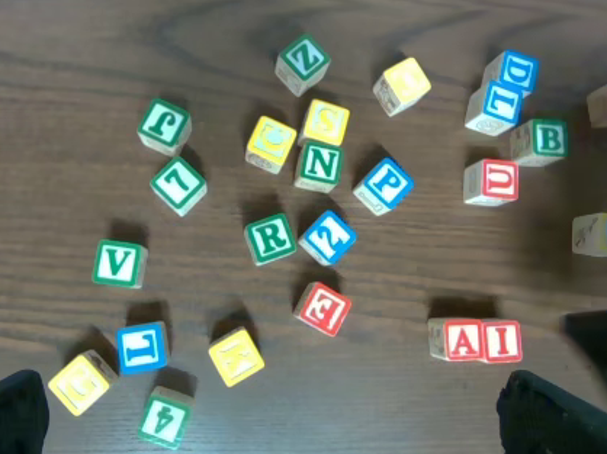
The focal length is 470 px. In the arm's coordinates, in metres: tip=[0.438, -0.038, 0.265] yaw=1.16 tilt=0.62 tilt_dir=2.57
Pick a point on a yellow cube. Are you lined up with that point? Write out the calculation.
Yellow cube: at (234, 354)
Going straight down, the gripper lands at: (226, 333)
Gap right in the picture ~ 0.005 m
Gap up in the picture ~ -0.014 m
Picture right, in the arm's axes = (cos(yaw), sin(yaw)) = (cos(1.16), sin(1.16)) = (0.399, 0.917)
Picture up, in the arm's axes = (-sin(yaw), cos(yaw)) = (-0.917, 0.399)
Move = gap right * picture right + gap up * picture up = 0.005 * (0.399, 0.917) + (-0.014) * (-0.917, 0.399) = (0.015, -0.001) m
New position = tip + move = (0.438, -0.038) + (0.015, -0.001) = (0.453, -0.039) m
Distance to move = sqrt(0.015**2 + (-0.001)**2) = 0.015 m
Lined up (within 0.02 m)? 0.015 < 0.02, so yes
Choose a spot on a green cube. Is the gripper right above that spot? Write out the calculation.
Green cube: at (164, 131)
Going straight down, the gripper lands at: (226, 333)
Gap right in the picture ~ -0.050 m
Gap up in the picture ~ 0.144 m
Picture right, in the arm's axes = (cos(yaw), sin(yaw)) = (cos(1.16), sin(1.16)) = (0.399, 0.917)
Picture up, in the arm's axes = (-sin(yaw), cos(yaw)) = (-0.917, 0.399)
Move = gap right * picture right + gap up * picture up = -0.050 * (0.399, 0.917) + 0.144 * (-0.917, 0.399) = (-0.152, 0.012) m
New position = tip + move = (0.438, -0.038) + (-0.152, 0.012) = (0.286, -0.026) m
Distance to move = sqrt((-0.152)**2 + 0.012**2) = 0.152 m
Lined up (within 0.02 m)? 0.152 >= 0.02, so no
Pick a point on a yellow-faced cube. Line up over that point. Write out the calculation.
Yellow-faced cube: at (328, 116)
Going straight down, the gripper lands at: (226, 333)
Gap right in the picture ~ 0.072 m
Gap up in the picture ~ 0.162 m
Picture right, in the arm's axes = (cos(yaw), sin(yaw)) = (cos(1.16), sin(1.16)) = (0.399, 0.917)
Picture up, in the arm's axes = (-sin(yaw), cos(yaw)) = (-0.917, 0.399)
Move = gap right * picture right + gap up * picture up = 0.072 * (0.399, 0.917) + 0.162 * (-0.917, 0.399) = (-0.120, 0.131) m
New position = tip + move = (0.438, -0.038) + (-0.120, 0.131) = (0.318, 0.093) m
Distance to move = sqrt((-0.120)**2 + 0.131**2) = 0.178 m
Lined up before moving (within 0.02 m)? 0.178 >= 0.02, so no
